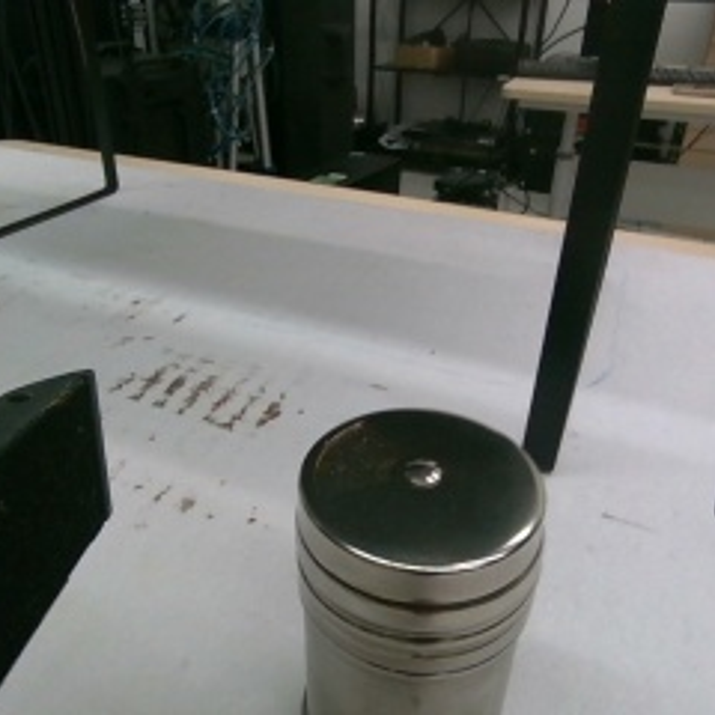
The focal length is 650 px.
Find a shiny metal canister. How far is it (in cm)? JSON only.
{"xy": [418, 516], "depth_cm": 9.9}
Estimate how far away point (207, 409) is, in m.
0.256
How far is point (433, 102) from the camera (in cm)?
325.5
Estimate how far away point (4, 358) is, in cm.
28.5
